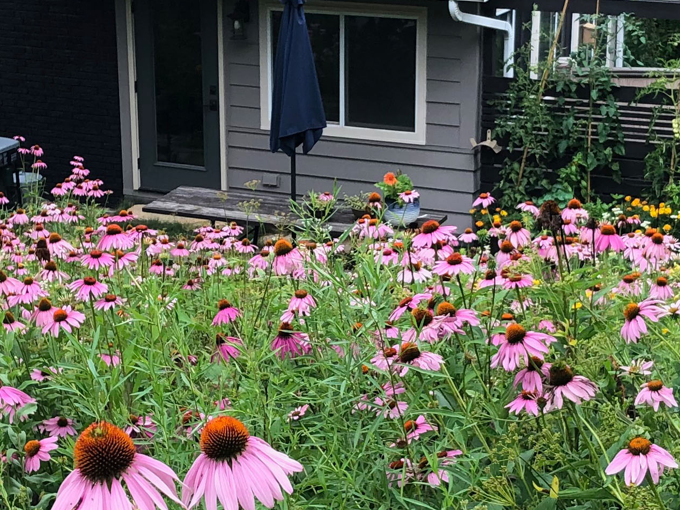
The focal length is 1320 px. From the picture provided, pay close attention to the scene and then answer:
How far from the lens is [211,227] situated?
5.64 m

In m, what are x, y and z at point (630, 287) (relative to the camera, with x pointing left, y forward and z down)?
(-0.78, 3.61, 0.08)

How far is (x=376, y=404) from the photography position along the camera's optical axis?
11.6ft

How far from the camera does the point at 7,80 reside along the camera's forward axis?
11.7 meters

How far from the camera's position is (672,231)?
9.77m

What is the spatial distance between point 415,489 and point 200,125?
28.4ft

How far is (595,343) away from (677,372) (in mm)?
212

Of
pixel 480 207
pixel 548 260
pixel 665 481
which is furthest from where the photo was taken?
pixel 480 207

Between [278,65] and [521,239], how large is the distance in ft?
20.1

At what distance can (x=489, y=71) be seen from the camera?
33.9ft

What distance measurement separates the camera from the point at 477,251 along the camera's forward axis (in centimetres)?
472

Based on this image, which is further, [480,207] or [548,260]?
[480,207]

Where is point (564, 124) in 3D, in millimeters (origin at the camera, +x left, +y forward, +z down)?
(-1694, 10005, -996)

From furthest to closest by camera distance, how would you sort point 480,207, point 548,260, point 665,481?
point 480,207, point 548,260, point 665,481

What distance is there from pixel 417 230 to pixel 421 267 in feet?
1.20

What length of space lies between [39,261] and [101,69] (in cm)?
738

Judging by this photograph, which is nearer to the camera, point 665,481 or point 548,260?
point 665,481

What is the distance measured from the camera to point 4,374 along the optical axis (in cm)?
368

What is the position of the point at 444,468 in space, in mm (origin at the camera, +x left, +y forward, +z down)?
(-238, 3082, 488)

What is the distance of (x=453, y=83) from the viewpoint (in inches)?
408

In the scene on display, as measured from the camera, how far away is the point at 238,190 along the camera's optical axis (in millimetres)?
11375

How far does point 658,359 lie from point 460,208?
7.31 meters
